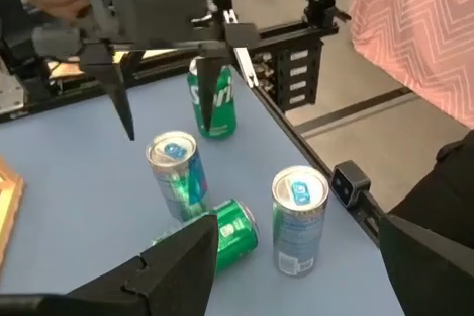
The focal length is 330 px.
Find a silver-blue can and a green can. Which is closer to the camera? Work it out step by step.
Silver-blue can: at (300, 184), depth ≈ 30.9 cm
Green can: at (223, 117), depth ≈ 52.3 cm
Compare the depths: 30.9 < 52.3
Closer to the camera: silver-blue can
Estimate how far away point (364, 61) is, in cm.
255.8
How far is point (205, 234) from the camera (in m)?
0.09
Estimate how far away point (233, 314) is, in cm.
36.1
